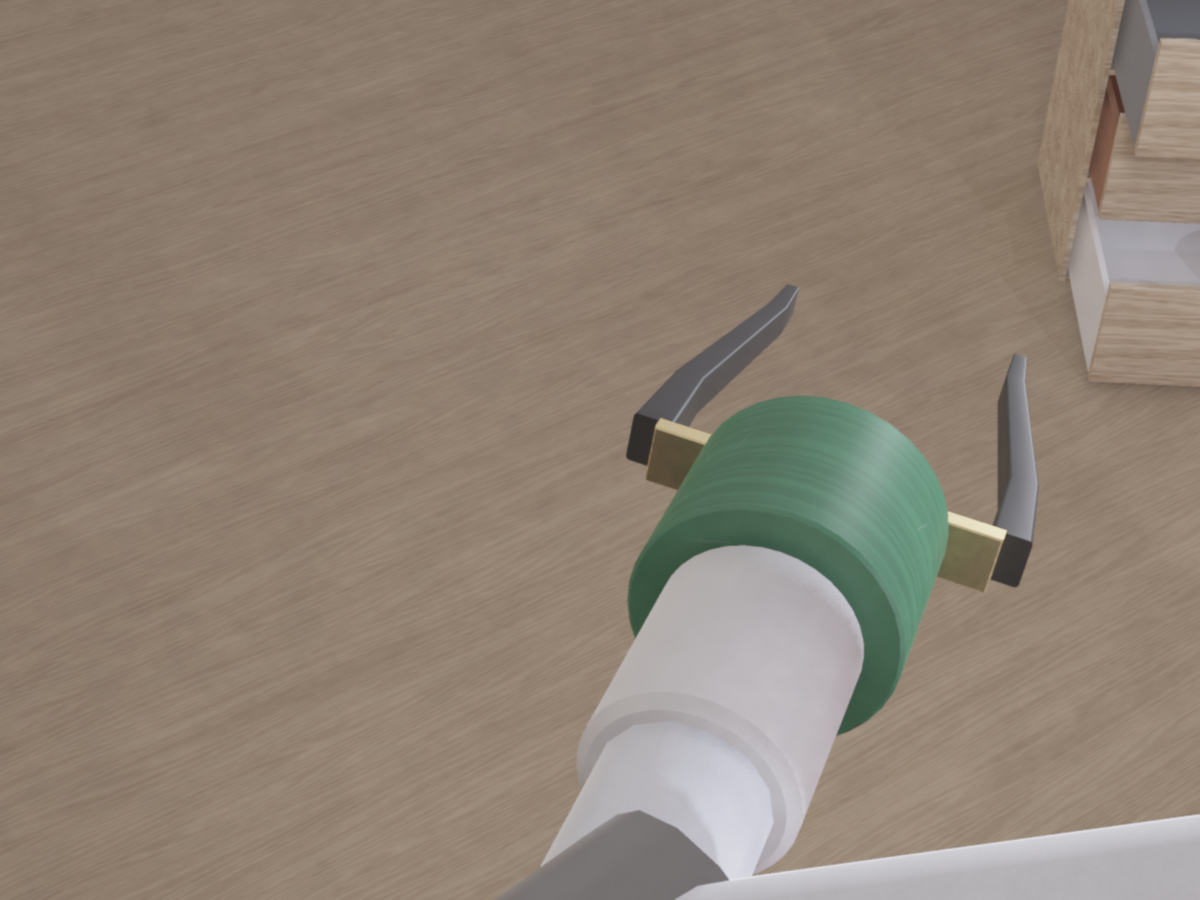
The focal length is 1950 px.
For this image, determine the depth of the spot at pixel (742,354). 634 millimeters
Report the depth difference of the spot at pixel (941,597) with respect to the spot at pixel (867,481). 1685 millimeters
I'd like to know the distance between the spot at pixel (734,607) and the spot at pixel (1078,229). 2222 millimeters
